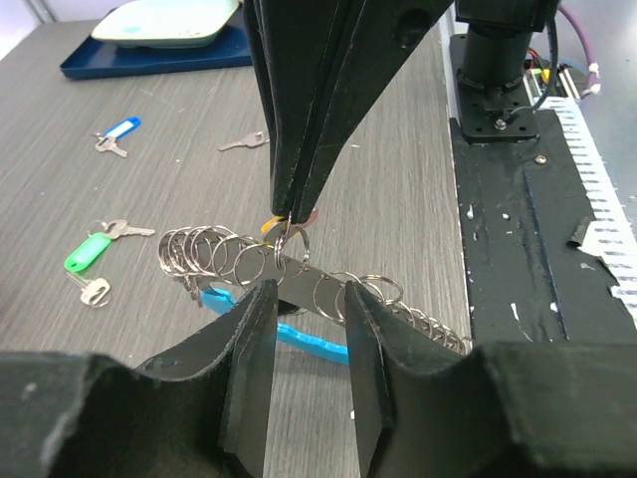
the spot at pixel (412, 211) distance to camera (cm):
34.3
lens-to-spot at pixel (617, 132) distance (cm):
36.7
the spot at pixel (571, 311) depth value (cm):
27.0
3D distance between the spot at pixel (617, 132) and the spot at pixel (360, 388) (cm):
40.8
